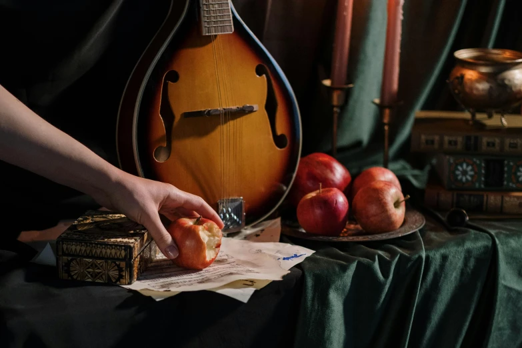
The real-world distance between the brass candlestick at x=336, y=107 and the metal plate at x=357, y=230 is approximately 0.2 m.
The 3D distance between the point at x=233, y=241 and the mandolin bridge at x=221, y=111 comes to 0.2 m.
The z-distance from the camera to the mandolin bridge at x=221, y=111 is 1.3 m.
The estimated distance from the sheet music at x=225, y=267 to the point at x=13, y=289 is 0.3 m.
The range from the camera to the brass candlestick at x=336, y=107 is 1.5 m.
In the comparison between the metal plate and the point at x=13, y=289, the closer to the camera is the point at x=13, y=289.
